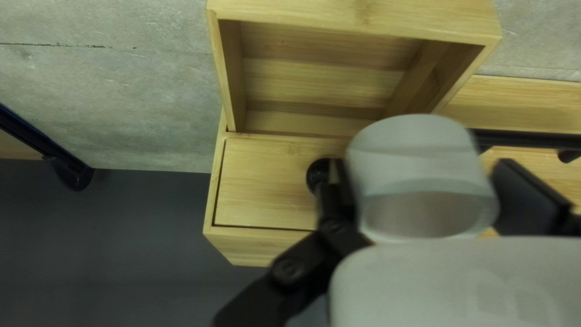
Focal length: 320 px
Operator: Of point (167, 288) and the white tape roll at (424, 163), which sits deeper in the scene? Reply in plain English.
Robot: Point (167, 288) is more distant.
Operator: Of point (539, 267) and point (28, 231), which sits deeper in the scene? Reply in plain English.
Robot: Point (28, 231) is more distant.
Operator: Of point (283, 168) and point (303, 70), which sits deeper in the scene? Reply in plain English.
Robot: Point (303, 70) is more distant.
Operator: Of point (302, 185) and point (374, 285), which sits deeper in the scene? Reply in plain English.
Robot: Point (302, 185) is more distant.
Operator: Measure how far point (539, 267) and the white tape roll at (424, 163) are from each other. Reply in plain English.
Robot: Estimated: 0.068 m.
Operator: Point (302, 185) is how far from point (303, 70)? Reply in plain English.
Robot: roughly 0.110 m
